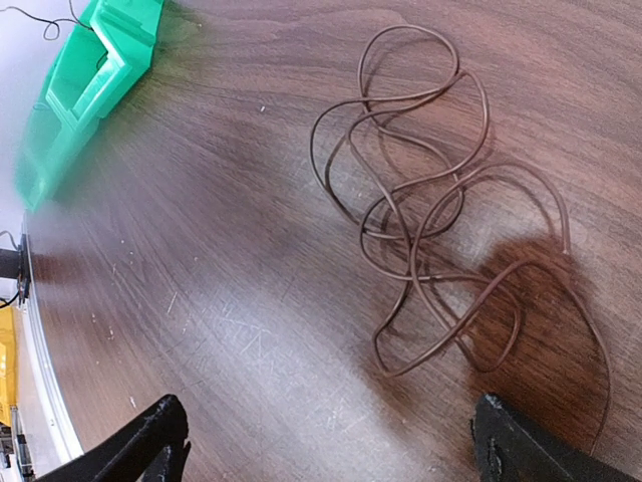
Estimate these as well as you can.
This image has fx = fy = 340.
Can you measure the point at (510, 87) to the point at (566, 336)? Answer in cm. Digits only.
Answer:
8.8
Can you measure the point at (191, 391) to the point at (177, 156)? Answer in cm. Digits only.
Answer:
14.9
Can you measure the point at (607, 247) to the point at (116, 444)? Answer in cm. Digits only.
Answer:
14.6
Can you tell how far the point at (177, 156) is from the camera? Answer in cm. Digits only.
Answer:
21.0
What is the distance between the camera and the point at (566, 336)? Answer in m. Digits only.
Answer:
0.084
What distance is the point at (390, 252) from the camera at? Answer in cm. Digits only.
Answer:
12.1
